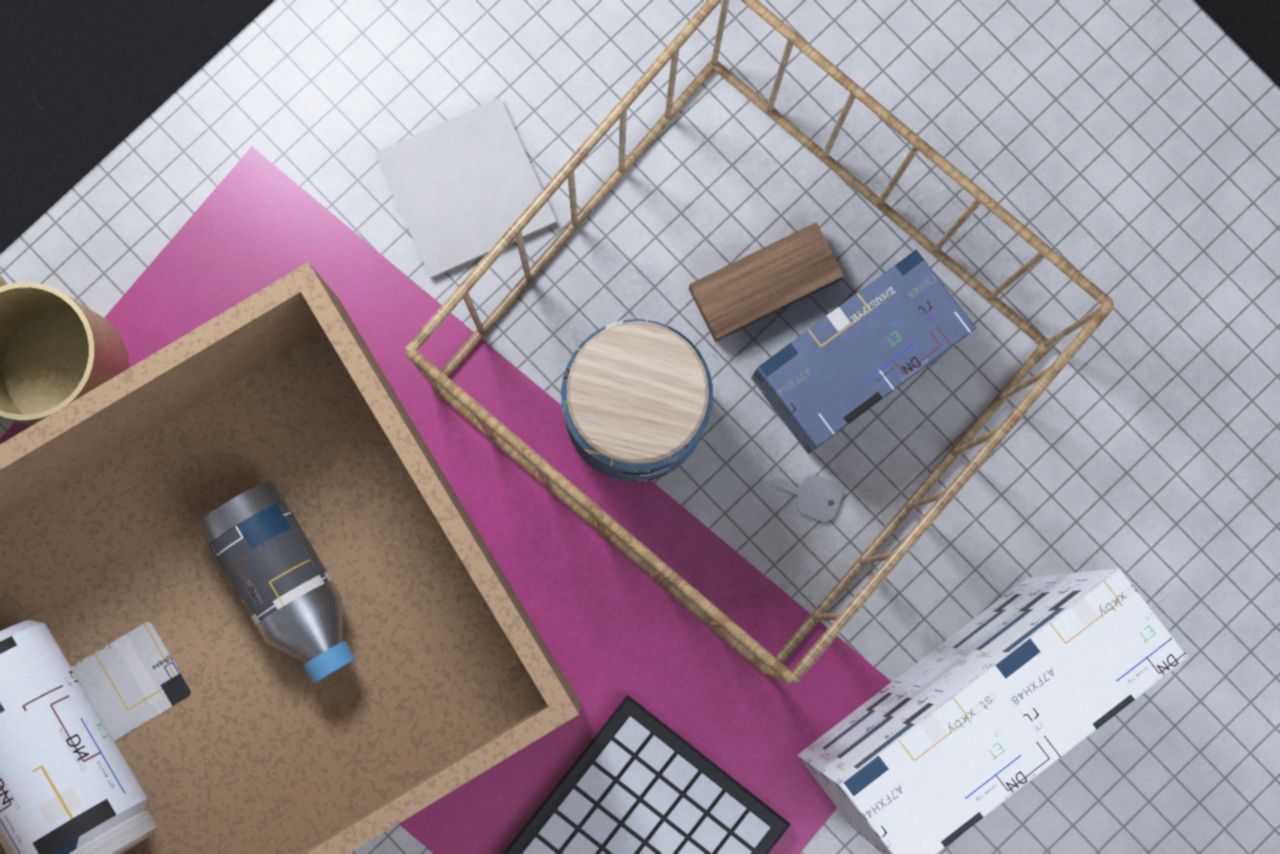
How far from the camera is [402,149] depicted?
1.65m

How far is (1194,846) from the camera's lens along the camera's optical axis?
1.63 metres

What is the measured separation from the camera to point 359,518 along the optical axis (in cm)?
163.3

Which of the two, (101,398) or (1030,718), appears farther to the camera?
(101,398)

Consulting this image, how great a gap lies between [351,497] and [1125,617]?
52.8 cm

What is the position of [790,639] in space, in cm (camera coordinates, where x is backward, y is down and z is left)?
(-162.8, 13.4, -9.5)

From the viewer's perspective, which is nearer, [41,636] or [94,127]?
[41,636]

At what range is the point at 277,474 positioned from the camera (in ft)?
5.36

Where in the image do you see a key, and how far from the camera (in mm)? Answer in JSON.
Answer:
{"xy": [814, 496], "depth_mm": 1637}

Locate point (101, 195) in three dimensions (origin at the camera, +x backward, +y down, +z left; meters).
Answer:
(-1.650, -0.148, 0.344)

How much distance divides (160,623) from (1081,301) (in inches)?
24.37

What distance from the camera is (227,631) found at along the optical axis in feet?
5.34

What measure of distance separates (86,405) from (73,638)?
217 millimetres

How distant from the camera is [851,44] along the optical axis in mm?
1663

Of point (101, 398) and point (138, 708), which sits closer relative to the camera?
point (101, 398)

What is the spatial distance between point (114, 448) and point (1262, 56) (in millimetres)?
1151

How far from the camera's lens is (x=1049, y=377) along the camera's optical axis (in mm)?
1430

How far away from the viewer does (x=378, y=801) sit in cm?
162.0

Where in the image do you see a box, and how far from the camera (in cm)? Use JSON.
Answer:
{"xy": [992, 709], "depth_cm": 133.4}
